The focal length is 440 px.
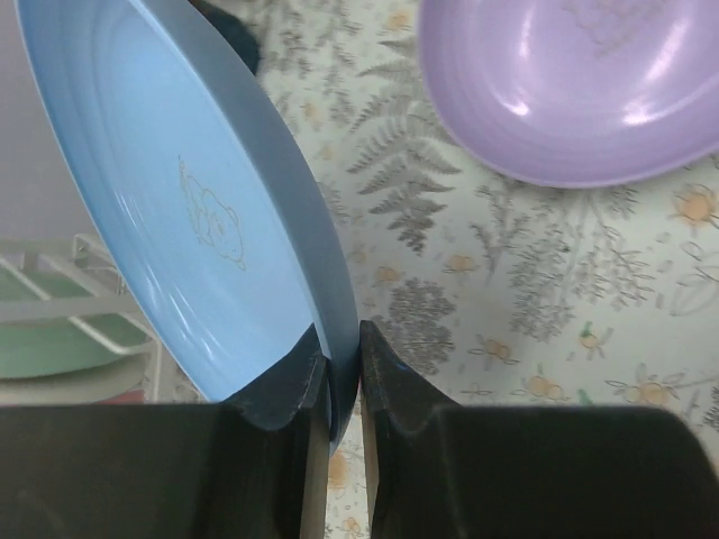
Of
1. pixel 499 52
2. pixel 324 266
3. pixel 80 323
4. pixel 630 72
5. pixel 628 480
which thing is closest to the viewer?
pixel 628 480

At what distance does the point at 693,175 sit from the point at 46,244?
53.3cm

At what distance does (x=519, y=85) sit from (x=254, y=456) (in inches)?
10.41

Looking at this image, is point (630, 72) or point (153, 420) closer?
point (153, 420)

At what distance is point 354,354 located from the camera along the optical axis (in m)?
0.121

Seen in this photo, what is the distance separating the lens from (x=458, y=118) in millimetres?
253

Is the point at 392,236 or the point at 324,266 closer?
the point at 324,266

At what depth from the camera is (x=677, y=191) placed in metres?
0.228

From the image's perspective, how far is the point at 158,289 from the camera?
240 mm

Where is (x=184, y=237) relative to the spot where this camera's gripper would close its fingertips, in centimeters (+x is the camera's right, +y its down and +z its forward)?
(-7.7, -3.5, 5.7)

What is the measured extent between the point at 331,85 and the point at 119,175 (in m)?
0.195

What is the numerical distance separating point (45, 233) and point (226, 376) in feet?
1.381

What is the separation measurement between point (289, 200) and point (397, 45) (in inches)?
10.50

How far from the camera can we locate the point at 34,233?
50.0 cm

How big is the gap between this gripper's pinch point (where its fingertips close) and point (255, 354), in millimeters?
73

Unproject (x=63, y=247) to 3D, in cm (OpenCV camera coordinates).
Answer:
(-29.2, -2.7, 44.4)

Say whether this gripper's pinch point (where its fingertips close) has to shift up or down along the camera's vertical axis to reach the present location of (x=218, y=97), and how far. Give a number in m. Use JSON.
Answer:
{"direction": "up", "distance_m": 0.053}

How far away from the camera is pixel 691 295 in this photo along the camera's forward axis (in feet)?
0.750

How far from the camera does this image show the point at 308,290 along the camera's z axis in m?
0.100

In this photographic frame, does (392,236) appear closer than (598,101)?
No

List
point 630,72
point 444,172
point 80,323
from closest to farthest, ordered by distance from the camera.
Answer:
point 630,72 → point 444,172 → point 80,323

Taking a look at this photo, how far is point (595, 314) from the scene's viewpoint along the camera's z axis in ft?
0.837

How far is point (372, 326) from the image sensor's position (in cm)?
13.2

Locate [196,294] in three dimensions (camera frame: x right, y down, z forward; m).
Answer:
(-0.080, 0.011, 0.227)

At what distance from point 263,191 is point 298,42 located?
12.82 inches

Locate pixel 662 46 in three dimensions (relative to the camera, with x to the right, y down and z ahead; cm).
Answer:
(15.4, -11.2, 21.5)

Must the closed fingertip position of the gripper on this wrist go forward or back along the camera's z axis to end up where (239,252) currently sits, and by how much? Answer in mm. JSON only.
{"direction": "forward", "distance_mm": 30}
